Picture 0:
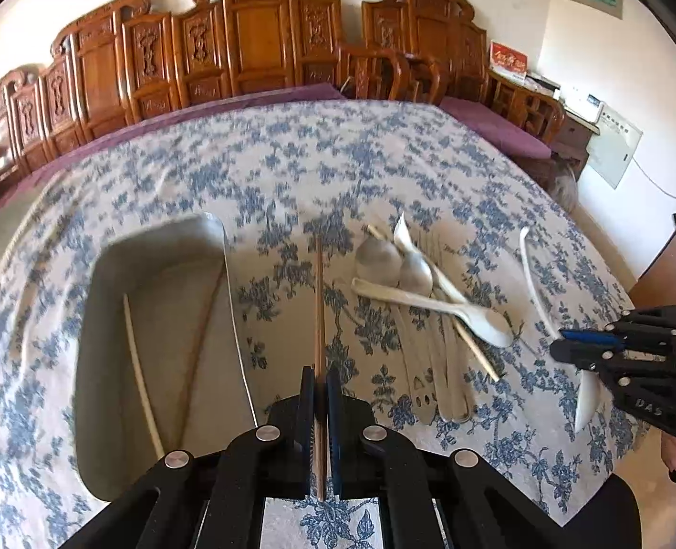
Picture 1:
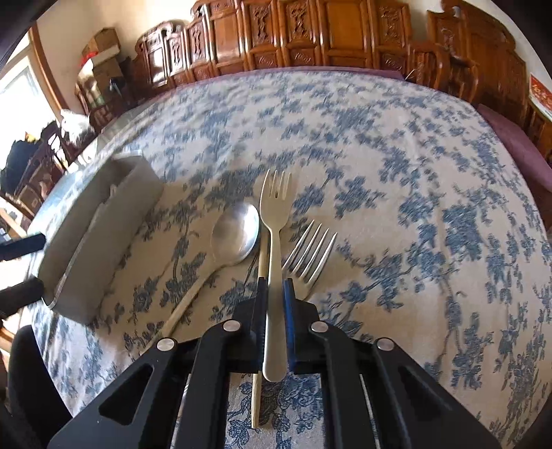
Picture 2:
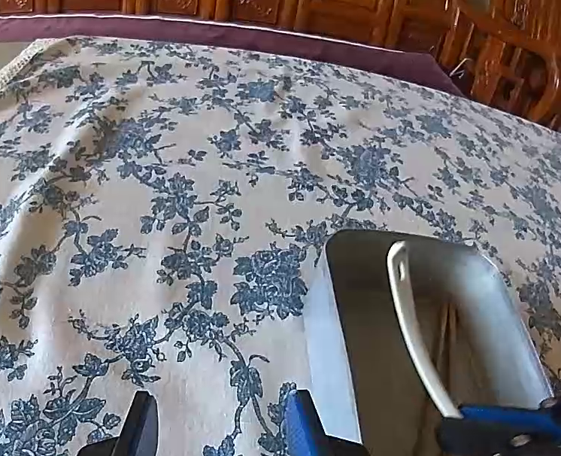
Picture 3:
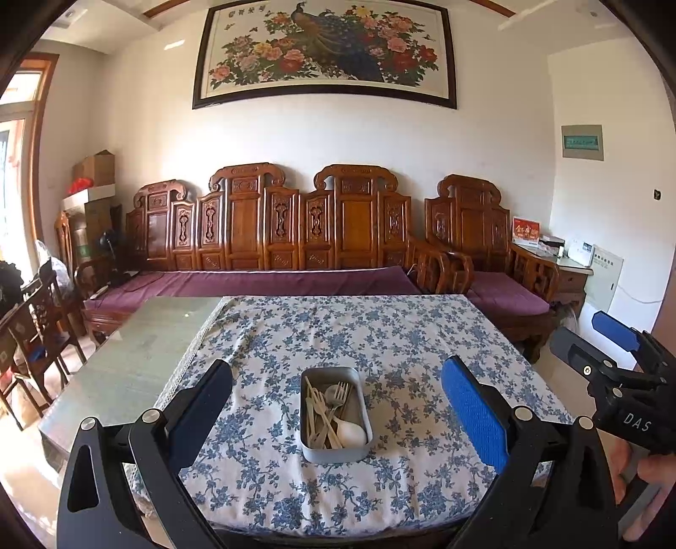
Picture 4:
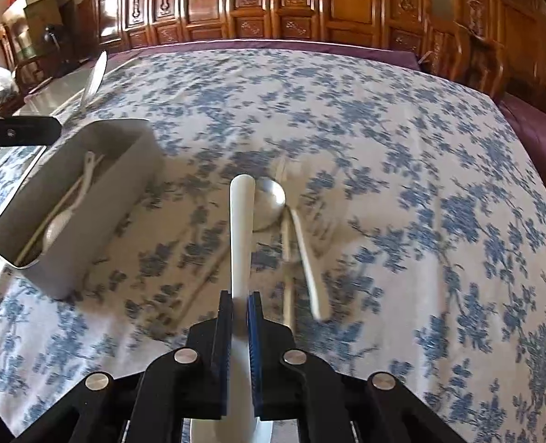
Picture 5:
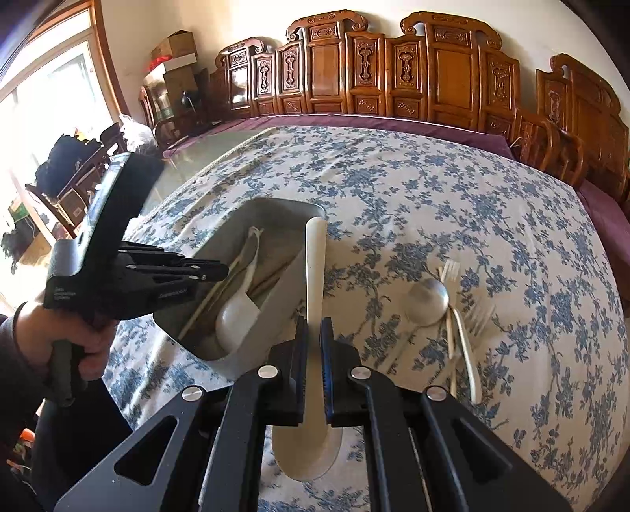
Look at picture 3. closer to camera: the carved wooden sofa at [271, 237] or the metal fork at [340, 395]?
metal fork
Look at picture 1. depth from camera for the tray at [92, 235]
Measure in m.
0.149
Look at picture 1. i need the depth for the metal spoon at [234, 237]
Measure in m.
0.166
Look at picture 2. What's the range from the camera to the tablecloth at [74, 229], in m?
0.302
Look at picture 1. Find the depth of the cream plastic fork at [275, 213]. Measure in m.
0.172
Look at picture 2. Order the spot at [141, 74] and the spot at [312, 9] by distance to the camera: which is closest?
spot at [141, 74]
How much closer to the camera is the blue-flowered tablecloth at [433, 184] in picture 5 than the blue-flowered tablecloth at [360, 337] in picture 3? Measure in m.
0.376
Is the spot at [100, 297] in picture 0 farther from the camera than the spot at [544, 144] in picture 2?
nope
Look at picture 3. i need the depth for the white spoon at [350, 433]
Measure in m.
0.422
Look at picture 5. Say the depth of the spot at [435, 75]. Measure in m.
0.795
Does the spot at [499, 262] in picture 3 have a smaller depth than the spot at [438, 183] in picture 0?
nope
